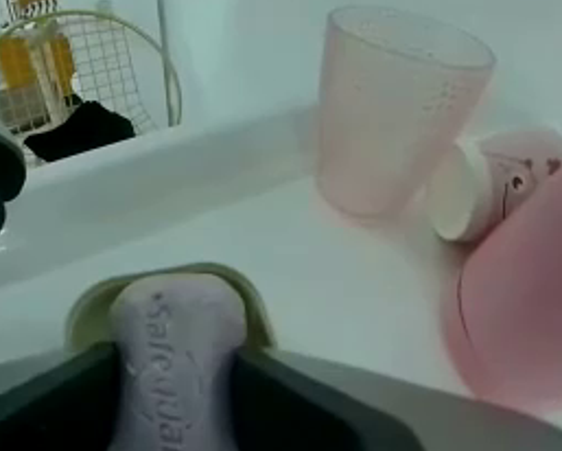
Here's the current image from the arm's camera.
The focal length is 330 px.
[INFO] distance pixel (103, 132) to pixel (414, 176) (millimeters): 824
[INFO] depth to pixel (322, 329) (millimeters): 151
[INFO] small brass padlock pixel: No small brass padlock visible.
